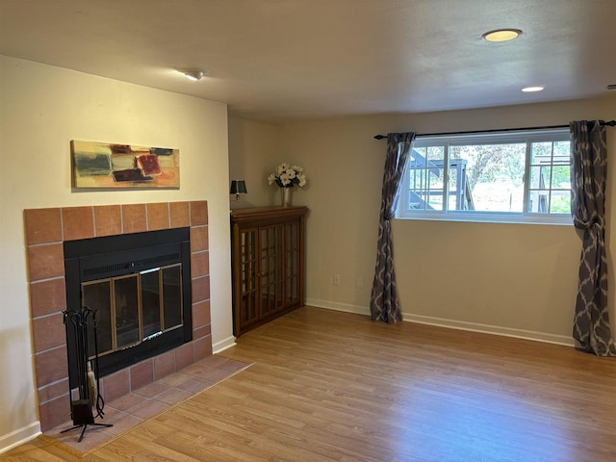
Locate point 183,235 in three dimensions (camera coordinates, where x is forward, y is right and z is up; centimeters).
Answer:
(346, -98, -3)

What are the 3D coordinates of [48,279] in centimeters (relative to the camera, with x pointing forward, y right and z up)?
(258, -152, -29)

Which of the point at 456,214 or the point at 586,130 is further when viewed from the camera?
the point at 456,214

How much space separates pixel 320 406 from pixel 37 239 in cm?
202

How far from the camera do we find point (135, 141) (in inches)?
121

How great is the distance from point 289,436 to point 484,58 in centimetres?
242

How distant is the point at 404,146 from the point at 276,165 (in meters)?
1.60

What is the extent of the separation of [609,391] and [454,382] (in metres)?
1.05

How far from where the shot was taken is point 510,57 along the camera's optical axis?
7.94 ft

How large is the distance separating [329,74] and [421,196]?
7.28 feet

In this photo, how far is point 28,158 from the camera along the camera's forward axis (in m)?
2.47

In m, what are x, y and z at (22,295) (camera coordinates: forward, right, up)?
(2.48, -1.61, -0.36)

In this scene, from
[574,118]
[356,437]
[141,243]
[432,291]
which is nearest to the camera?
[356,437]

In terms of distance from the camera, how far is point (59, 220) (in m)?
2.62

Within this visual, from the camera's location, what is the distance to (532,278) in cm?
407

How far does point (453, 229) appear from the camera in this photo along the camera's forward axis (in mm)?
4387

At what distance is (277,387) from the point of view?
3.19 m

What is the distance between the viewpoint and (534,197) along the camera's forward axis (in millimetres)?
4098

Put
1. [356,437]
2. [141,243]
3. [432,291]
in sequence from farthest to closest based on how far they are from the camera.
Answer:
[432,291] > [141,243] > [356,437]

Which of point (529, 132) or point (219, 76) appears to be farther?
point (529, 132)

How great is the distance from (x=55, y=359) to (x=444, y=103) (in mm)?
3547

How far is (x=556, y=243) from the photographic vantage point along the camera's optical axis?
155 inches
